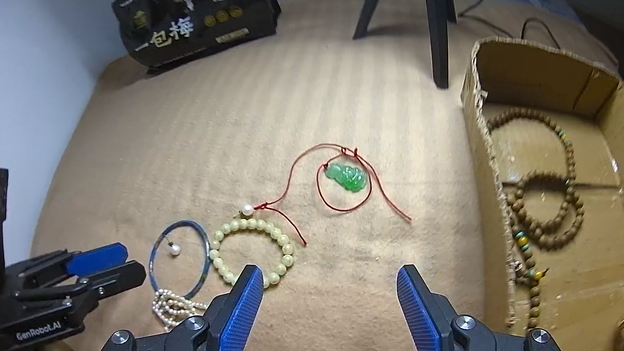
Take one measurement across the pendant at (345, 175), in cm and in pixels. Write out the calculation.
Physical span ≈ 3.4 cm
Endpoints: (326, 164), (365, 186)
Span in the image = √((365 − 326)² + (186 − 164)²) = 45 px
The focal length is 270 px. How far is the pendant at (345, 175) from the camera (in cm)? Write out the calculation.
Depth = focal length × physical span / span in the image = 270 × 3.4 / 45 = 20.4 cm
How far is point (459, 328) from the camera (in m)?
0.070
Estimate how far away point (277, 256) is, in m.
0.181
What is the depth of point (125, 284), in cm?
13.6
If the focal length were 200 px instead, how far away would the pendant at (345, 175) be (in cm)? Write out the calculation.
Depth = focal length × physical span / span in the image = 200 × 3.4 / 45 = 15.1 cm
